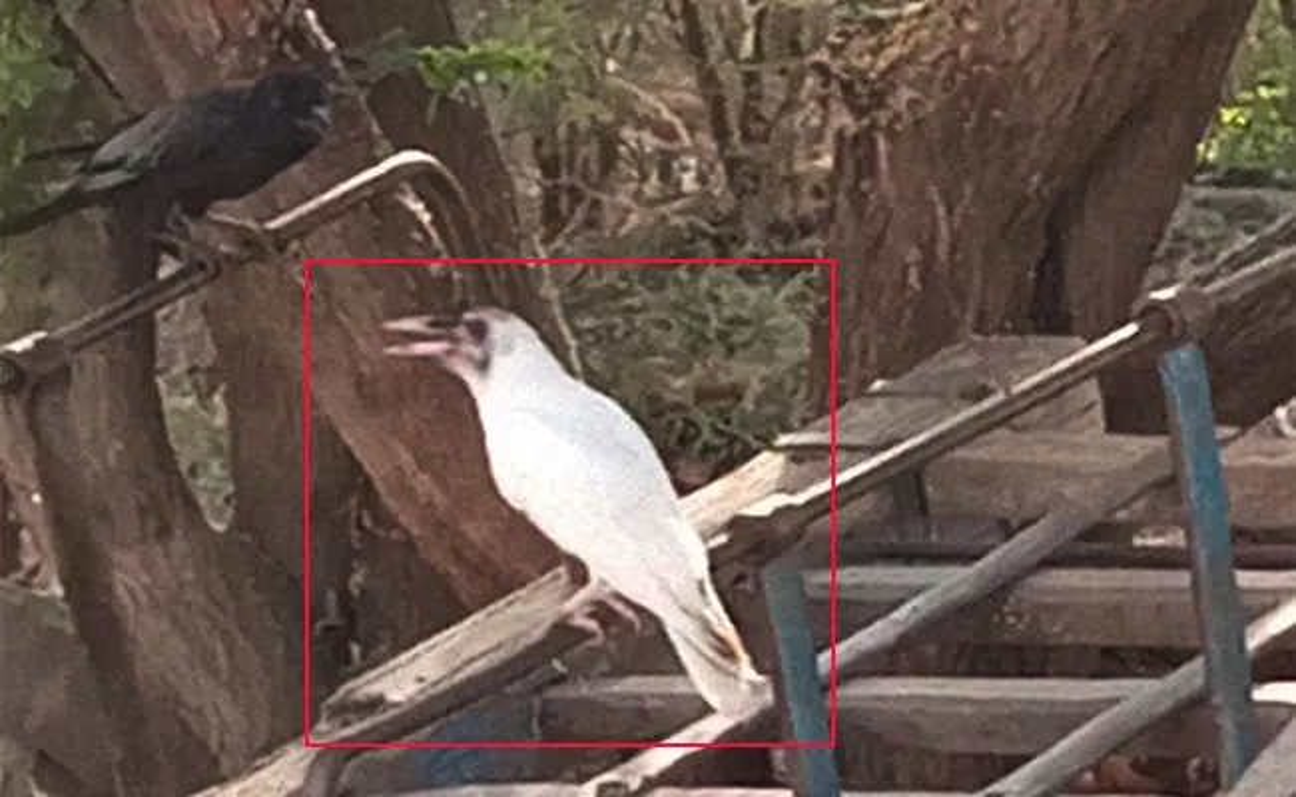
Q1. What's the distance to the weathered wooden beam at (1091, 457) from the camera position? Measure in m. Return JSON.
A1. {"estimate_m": 3.7}

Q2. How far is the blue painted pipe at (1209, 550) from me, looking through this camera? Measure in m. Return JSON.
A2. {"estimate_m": 3.2}

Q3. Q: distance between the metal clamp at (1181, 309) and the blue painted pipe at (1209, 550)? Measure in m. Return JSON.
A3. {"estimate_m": 0.2}

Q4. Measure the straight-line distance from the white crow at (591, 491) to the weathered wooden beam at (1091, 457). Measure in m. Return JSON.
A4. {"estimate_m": 0.6}

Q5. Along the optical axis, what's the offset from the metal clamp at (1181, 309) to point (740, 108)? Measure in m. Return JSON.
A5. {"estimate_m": 0.7}

